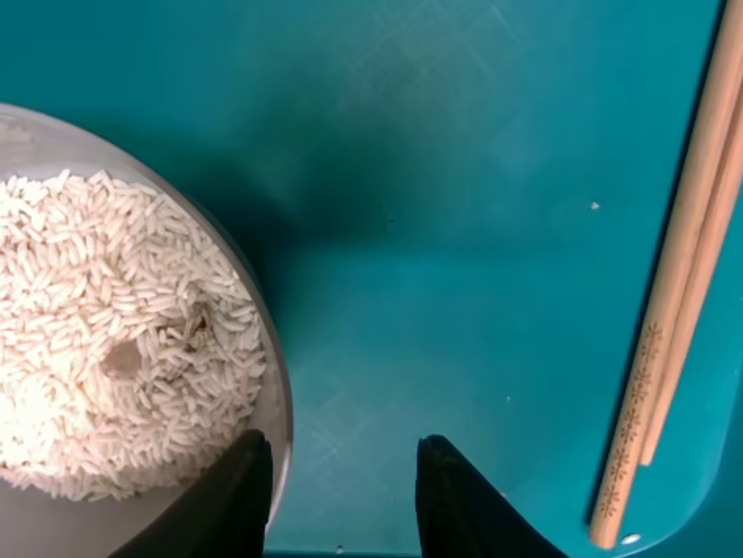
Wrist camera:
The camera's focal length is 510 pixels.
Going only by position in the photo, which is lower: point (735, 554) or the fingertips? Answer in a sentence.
Point (735, 554) is lower in the photo.
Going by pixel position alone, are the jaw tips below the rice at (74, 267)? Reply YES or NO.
YES.
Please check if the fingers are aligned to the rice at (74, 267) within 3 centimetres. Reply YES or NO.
NO
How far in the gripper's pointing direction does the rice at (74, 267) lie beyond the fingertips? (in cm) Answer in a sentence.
The approach depth from the fingertips to the rice at (74, 267) is about 4.9 centimetres.
